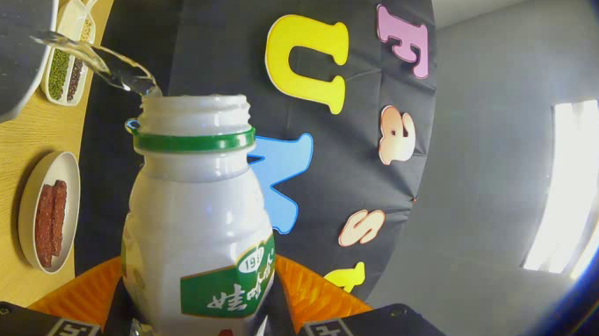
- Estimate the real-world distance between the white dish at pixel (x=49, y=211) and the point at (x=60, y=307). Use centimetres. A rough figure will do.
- 30 centimetres
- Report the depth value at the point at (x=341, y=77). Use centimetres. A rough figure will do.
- 99 centimetres
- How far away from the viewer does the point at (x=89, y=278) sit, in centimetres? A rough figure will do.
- 9 centimetres
